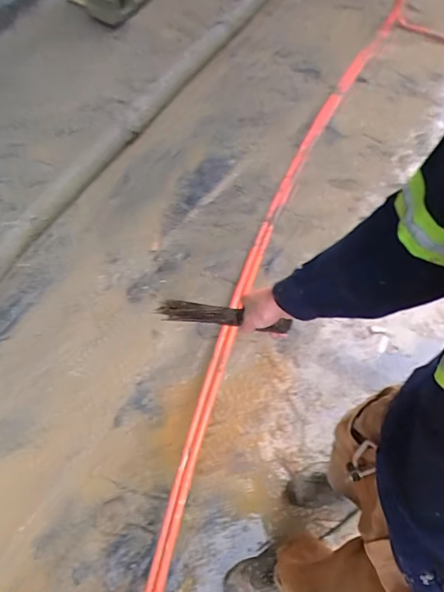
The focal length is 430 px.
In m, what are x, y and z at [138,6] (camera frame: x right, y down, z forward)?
(-0.403, -1.381, 2.136)

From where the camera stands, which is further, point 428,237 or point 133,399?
point 133,399

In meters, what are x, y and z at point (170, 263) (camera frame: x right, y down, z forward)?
(-0.184, -0.115, 1.559)

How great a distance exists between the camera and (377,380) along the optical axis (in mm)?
1365

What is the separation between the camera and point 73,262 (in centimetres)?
154.5

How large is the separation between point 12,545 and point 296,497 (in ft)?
2.57

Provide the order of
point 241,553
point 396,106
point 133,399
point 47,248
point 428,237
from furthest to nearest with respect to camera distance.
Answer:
point 396,106
point 47,248
point 133,399
point 241,553
point 428,237

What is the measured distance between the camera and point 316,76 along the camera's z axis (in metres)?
2.01

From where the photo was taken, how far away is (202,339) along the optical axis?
1428 mm

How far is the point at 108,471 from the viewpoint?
4.034 ft

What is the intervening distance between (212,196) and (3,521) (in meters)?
1.26

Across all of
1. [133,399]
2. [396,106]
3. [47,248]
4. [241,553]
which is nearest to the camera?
[241,553]

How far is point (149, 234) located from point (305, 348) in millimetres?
693

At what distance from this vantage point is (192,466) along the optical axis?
1092 millimetres

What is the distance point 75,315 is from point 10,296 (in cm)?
23.1

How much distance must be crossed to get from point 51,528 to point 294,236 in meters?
1.20

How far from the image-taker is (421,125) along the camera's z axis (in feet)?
5.70

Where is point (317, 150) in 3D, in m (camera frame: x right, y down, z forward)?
(0.362, -0.551, 1.680)

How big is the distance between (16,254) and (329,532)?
1.34 metres

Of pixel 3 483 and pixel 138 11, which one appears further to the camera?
pixel 138 11

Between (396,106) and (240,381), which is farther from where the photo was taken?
(396,106)

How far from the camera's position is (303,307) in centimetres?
58.0

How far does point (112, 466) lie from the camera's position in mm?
1237
